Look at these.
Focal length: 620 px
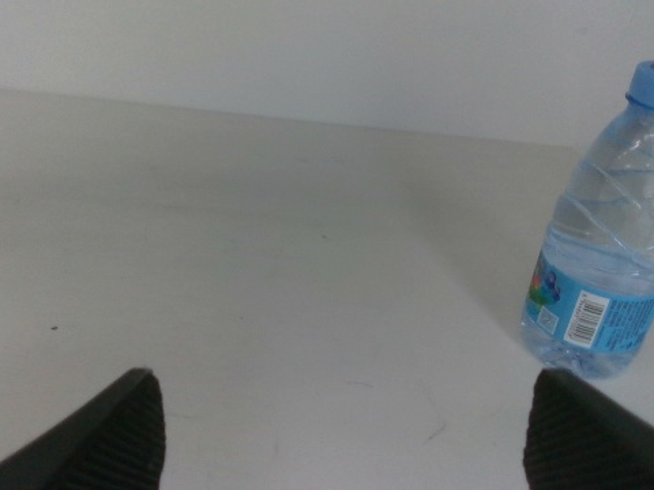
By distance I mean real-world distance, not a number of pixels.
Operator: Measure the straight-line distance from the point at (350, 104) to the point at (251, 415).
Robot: ~38.9 cm.
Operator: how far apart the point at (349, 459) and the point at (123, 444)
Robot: ~20.7 cm.
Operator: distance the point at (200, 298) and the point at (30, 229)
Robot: ~13.9 cm.
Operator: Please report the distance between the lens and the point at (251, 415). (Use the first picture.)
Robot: ~30.3 cm.
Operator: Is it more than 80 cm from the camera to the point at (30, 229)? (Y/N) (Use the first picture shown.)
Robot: N.
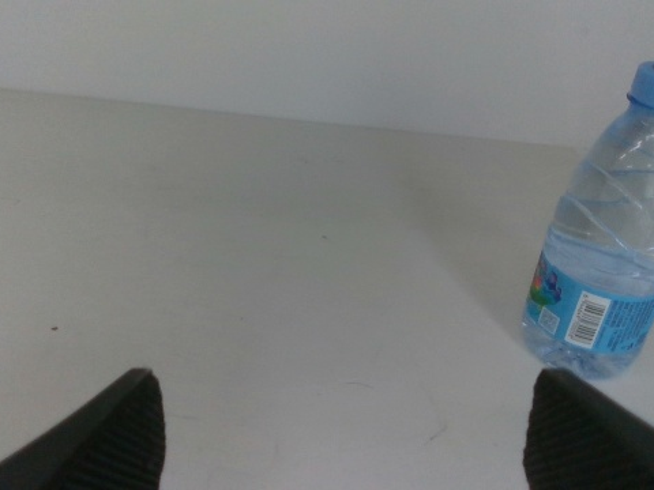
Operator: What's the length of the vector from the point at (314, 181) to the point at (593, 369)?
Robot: ~26.5 cm.
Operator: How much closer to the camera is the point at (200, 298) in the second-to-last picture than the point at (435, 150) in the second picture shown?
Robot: 21.7 cm.
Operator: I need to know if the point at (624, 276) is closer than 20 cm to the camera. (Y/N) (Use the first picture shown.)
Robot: N.
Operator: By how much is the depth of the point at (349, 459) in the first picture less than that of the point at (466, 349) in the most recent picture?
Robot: 7.1 cm.
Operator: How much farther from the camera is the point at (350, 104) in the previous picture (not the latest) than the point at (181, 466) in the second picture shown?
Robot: 34.0 cm.
